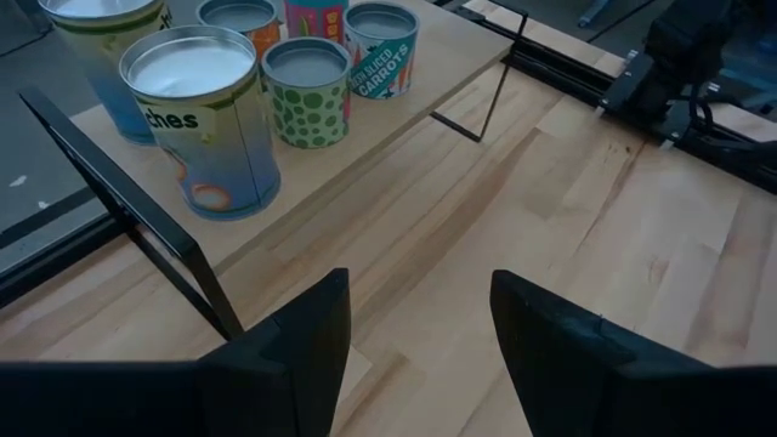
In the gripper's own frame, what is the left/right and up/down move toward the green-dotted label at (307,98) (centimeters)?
Aligning the claw with the green-dotted label at (307,98) in the tool frame takes 6.8 centimetres to the left and 4.3 centimetres up.
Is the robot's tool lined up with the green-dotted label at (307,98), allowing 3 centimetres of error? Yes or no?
no
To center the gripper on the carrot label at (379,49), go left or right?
With the gripper as reference, the carrot label at (379,49) sits to the left.
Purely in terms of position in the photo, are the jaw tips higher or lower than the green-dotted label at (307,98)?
In the photo, the jaw tips appear lower than the green-dotted label at (307,98).
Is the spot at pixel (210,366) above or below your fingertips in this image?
In the image, the spot at pixel (210,366) is below the fingertips.
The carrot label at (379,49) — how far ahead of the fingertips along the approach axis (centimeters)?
The carrot label at (379,49) lies ahead of the gripper tips, along the gripper axis, by 24.7 centimetres.
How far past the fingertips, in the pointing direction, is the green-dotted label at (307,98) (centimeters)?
The gripper's remaining advance to be level with the green-dotted label at (307,98) is 18.6 centimetres.
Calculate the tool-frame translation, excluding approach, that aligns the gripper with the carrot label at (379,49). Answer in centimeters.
In the end effector's frame, pointing the fingers straight at the carrot label at (379,49) calls for a shift of 2.0 centimetres to the left and 7.9 centimetres up.
